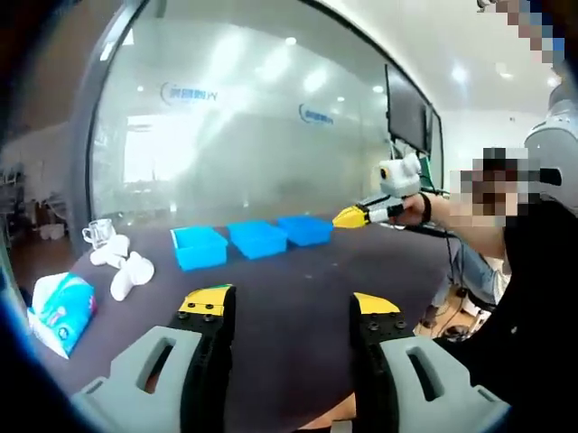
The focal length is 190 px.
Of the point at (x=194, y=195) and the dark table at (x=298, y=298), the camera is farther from the point at (x=194, y=195).
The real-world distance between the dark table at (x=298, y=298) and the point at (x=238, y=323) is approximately 10.8 cm.
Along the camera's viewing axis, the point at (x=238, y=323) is 21.9 cm out.
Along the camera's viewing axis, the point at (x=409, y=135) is 81.4 cm out.
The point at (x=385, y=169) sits 31.7 cm from the camera.
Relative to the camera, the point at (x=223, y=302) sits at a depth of 8.1 cm.
